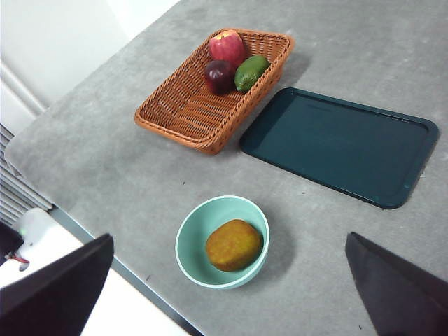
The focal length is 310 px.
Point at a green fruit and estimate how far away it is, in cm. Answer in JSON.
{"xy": [253, 68], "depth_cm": 56.2}
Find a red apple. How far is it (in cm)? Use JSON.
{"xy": [226, 47], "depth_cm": 60.2}
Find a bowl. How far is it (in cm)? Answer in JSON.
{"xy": [221, 209], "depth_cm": 43.4}
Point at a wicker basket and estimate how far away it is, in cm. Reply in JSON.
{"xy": [180, 111], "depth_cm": 62.6}
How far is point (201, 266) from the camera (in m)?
0.407
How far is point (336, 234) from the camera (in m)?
0.407
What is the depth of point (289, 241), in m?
0.419
